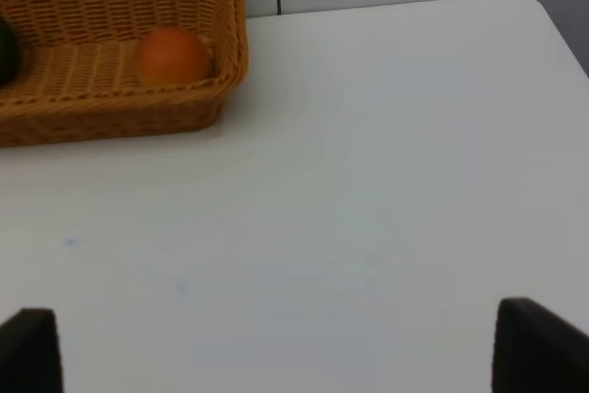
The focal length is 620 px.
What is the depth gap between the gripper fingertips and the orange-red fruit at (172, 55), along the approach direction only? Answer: 44.1 centimeters
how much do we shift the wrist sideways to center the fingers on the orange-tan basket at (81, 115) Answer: Left: 14.4 centimeters
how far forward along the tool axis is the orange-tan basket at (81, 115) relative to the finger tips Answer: 38.7 centimeters
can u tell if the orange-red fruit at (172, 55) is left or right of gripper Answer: Left
